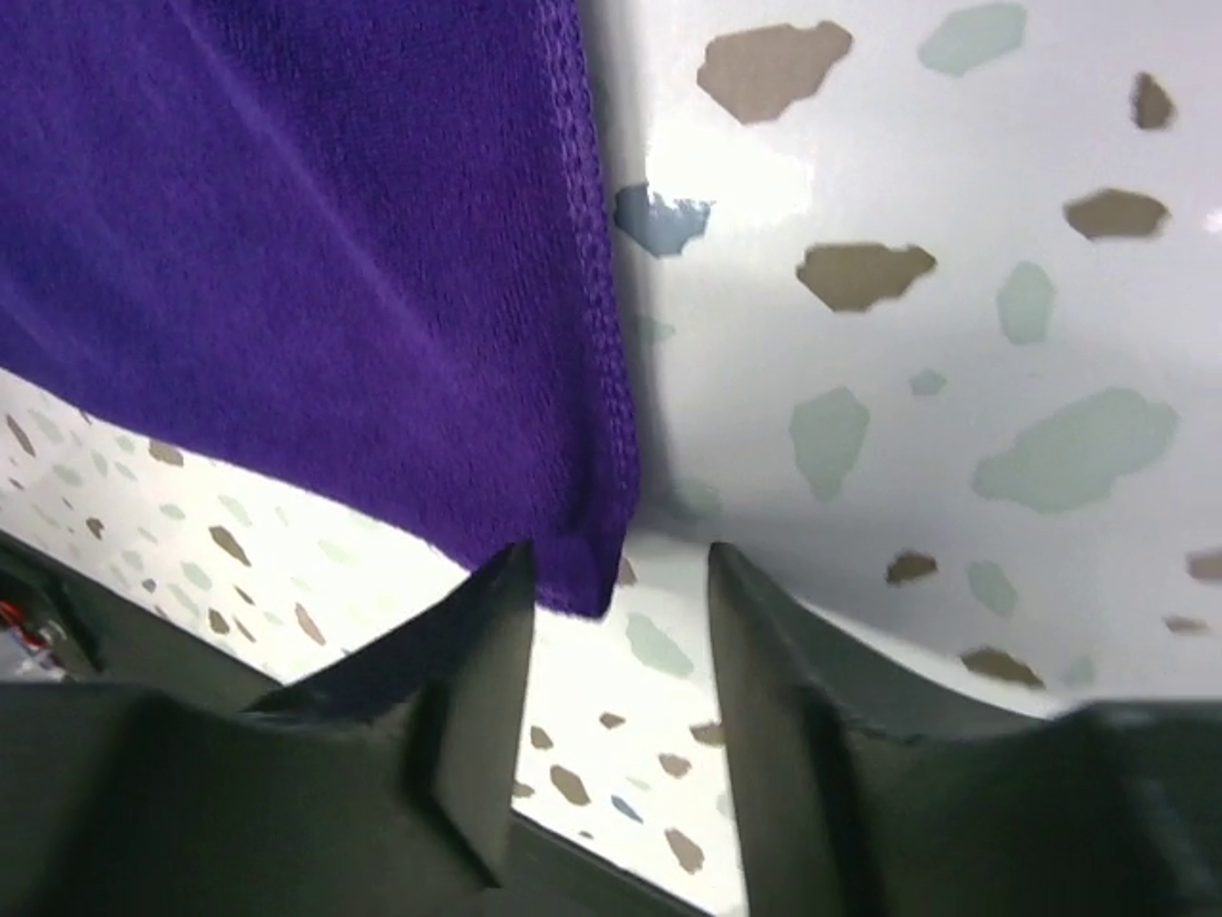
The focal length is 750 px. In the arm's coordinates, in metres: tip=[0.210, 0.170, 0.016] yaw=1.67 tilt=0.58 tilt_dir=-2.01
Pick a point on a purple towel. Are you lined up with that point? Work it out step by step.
Purple towel: at (302, 228)
Spot straight below the gripper: (621, 558)
Gap right in the picture ≈ -0.073 m
Gap up in the picture ≈ 0.055 m
Picture right, in the arm's axes = (cos(yaw), sin(yaw)) = (cos(1.67), sin(1.67)) = (-0.099, 0.995)
Picture up, in the arm's axes = (-sin(yaw), cos(yaw)) = (-0.995, -0.099)
Move = gap right · picture right + gap up · picture up = -0.073 · (-0.099, 0.995) + 0.055 · (-0.995, -0.099) = (-0.047, -0.078) m
New position = tip + move = (0.210, 0.170) + (-0.047, -0.078) = (0.163, 0.092) m
Distance to move = √((-0.047)² + (-0.078)²) = 0.091 m
Lined up (within 0.02 m)? 0.091 ≥ 0.02, so no
